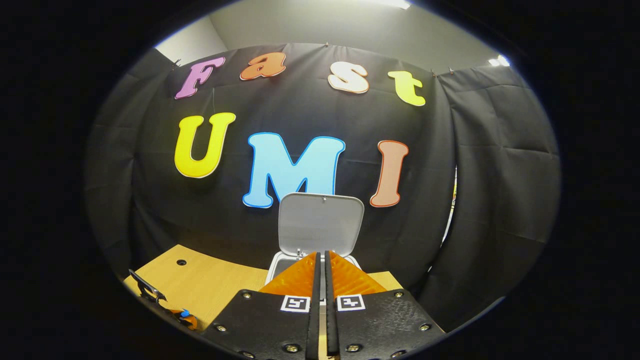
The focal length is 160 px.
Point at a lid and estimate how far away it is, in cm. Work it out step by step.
Position in the image: (318, 218)
Opposite edges: (278, 223), (360, 225)
Apparent size = √((360 − 278)² + (225 − 223)²) = 82 px
Physical size ≈ 19.1 cm
Distance from the camera = focal length × physical size ÷ apparent size = 160 × 19.1 ÷ 82 = 37.3 cm
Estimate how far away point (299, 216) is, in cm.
34.4
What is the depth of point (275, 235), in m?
0.561
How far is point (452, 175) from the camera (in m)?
0.578
